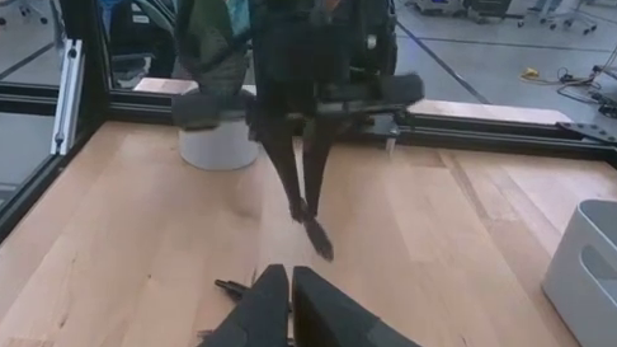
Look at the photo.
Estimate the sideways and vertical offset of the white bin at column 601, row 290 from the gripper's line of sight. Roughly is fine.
Right 24 cm, then down 9 cm.
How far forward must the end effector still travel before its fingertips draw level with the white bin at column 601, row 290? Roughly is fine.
16 cm.
